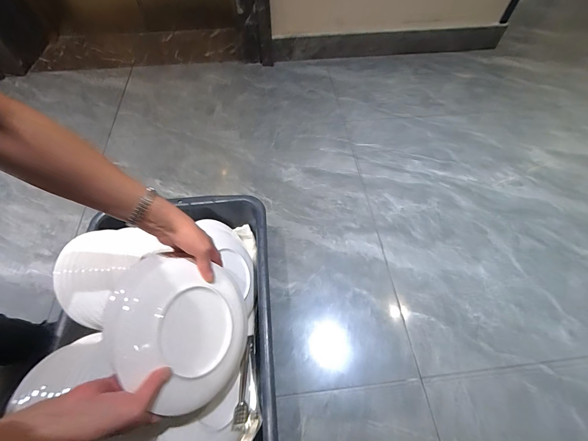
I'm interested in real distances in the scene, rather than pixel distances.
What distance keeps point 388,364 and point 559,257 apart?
1.789ft

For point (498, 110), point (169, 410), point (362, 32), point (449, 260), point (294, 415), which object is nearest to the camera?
point (169, 410)

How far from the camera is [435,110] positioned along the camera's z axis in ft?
3.493

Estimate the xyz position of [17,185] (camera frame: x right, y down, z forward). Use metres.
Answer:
(-0.821, -0.103, 0.857)

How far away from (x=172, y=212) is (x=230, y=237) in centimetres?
27.7

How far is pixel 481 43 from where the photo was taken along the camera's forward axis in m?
1.210

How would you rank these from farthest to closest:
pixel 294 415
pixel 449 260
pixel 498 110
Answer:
pixel 498 110 > pixel 449 260 > pixel 294 415

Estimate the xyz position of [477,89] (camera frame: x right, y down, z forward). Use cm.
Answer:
(71.0, -50.4, 111.7)

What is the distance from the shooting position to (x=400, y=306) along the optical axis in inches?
26.82

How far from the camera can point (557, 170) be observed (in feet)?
2.971

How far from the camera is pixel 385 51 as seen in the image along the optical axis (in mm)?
1226

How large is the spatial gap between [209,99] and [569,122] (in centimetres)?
130.0

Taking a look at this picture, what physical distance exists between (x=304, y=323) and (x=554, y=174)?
0.901 metres

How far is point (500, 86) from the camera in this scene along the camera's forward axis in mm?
1122

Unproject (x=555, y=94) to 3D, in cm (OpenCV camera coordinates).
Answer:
(98.5, -47.5, 109.3)

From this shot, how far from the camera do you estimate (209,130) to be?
1008 millimetres

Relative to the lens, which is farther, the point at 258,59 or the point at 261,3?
the point at 258,59

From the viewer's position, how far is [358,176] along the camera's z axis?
88.4 centimetres

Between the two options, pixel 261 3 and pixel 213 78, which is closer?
pixel 261 3

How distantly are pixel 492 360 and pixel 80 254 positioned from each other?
859mm

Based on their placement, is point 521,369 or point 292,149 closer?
point 521,369

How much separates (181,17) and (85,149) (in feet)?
5.078

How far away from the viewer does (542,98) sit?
42.34 inches
